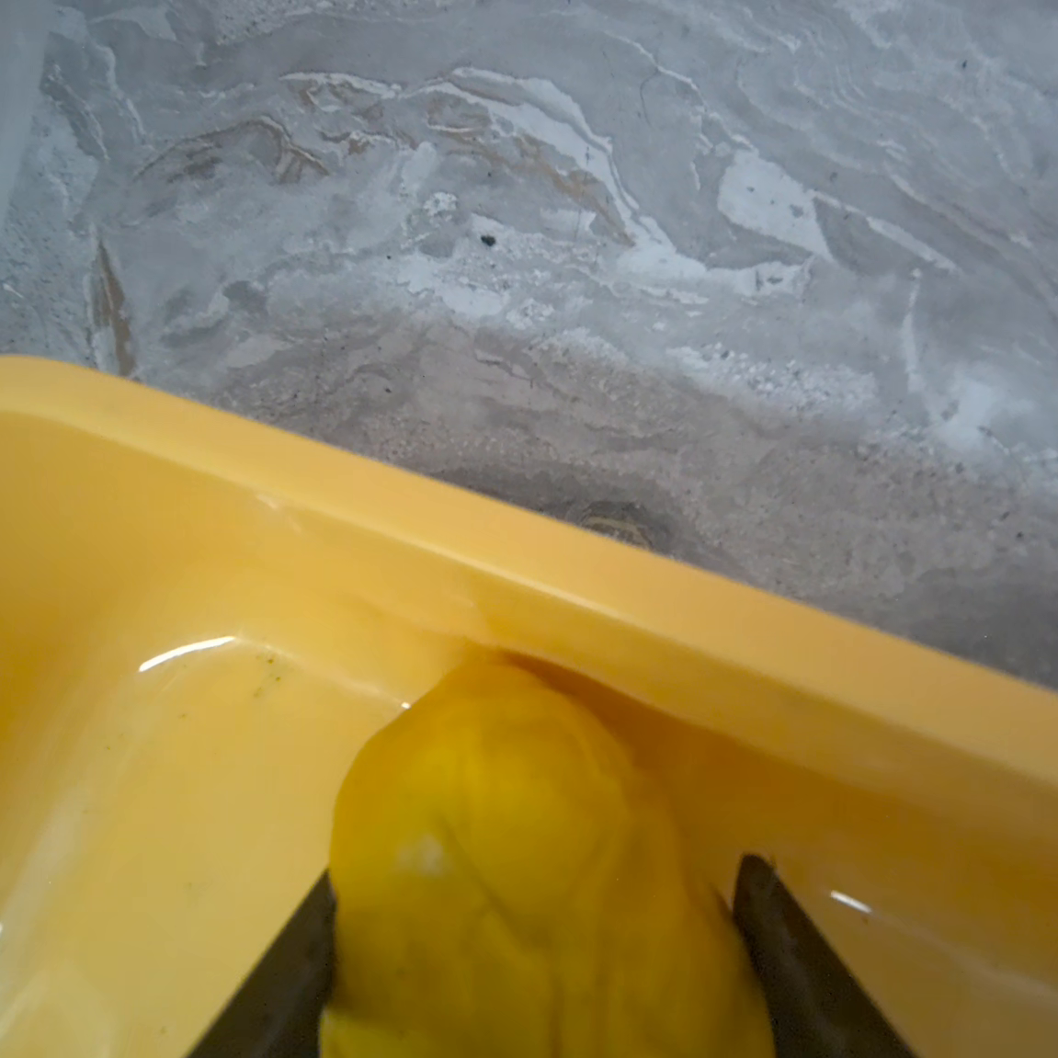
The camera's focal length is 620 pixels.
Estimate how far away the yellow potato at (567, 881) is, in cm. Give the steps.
Physical span ≈ 4.4 cm
Opposite edges: (332, 881), (697, 881)
Span in pixels = 697 - 332 = 365 px
Depth = focal length * physical span / span in pixels = 620 * 4.4 / 365 = 7.5 cm
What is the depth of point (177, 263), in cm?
17.9
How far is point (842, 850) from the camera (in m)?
0.112
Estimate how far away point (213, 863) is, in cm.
12.6
